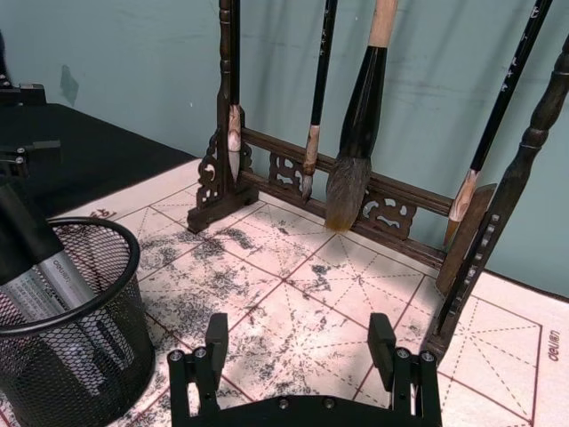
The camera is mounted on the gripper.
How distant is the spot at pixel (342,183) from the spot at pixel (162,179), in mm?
Just about 292 millimeters.
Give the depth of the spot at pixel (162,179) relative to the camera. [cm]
Approximately 46.8 centimeters.
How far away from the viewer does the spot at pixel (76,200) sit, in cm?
41.0 centimeters.
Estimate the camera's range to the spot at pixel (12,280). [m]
0.184 meters from the camera.
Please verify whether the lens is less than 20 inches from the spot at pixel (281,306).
yes
